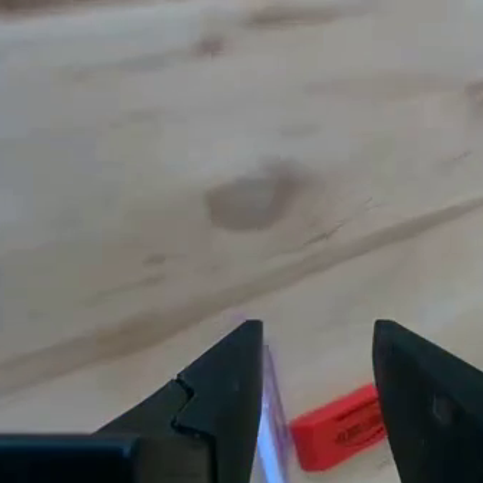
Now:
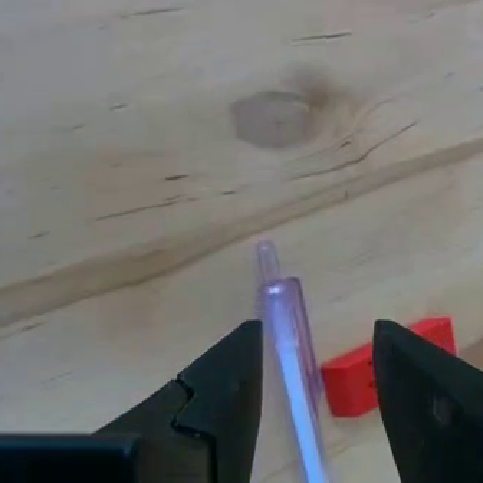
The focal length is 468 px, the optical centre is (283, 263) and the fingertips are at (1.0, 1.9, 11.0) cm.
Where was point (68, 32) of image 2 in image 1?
[62, 136]
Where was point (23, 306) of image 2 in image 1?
[18, 380]
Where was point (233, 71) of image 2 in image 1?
[209, 164]
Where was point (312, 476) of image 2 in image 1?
out of view
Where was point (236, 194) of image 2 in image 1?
[213, 271]
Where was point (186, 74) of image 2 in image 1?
[169, 166]
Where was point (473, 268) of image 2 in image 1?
[431, 328]
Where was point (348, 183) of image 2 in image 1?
[316, 257]
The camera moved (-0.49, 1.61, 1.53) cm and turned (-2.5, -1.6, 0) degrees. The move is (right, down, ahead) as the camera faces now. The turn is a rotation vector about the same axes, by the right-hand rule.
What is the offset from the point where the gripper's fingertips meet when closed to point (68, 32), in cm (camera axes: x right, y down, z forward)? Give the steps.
In image 1: (62, 136)
Lens distortion: small
Without the rotation = (62, 136) rotated by (2.5, 1.6, 0) degrees = (75, 116)
Shift in y = 116 - 32 = 84 px
Pixels from centre = 116 - 263 = -147 px
Depth = (focal length * move down - pixels from centre * move ahead) / shift = (468 * 1.61 - (-147) * 1.53) / 84 = (753.48 - (-224.91)) / 84 = 978.39 / 84 = 11.6 cm
Right of the camera = (x - centre x) * depth / focal length = (68 - 283) * 11.6 / 468 = -5.3 cm
Down from the camera = (y - centre y) * depth / focal length = (32 - 263) * 11.6 / 468 = -5.7 cm
From the fingertips = (right, down, depth) - fingertips = (-5.3, -5.7, 11.6) - (1.0, 1.9, 11.0) = (-6.3, -7.6, 0.6) cm
Is that point where the fingertips would close? no
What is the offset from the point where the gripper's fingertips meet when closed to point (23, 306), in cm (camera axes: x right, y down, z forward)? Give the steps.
In image 1: (18, 380)
Lens distortion: small
Without the rotation = (18, 380) rotated by (2.5, 1.6, 0) degrees = (37, 357)
Shift in y = 357 - 306 = 51 px
Pixels from centre = 357 - 263 = 94 px
Depth = (focal length * move down - pixels from centre * move ahead) / shift = (468 * 1.61 - 94 * 1.53) / 51 = (753.48 - 143.82) / 51 = 609.66 / 51 = 12.0 cm
Right of the camera = (x - centre x) * depth / focal length = (23 - 283) * 12.0 / 468 = -6.7 cm
Down from the camera = (y - centre y) * depth / focal length = (306 - 263) * 12.0 / 468 = 1.1 cm
From the fingertips = (right, down, depth) - fingertips = (-6.7, 1.1, 12.0) - (1.0, 1.9, 11.0) = (-7.7, -0.8, 1.0) cm
Is that point where the fingertips would close? no
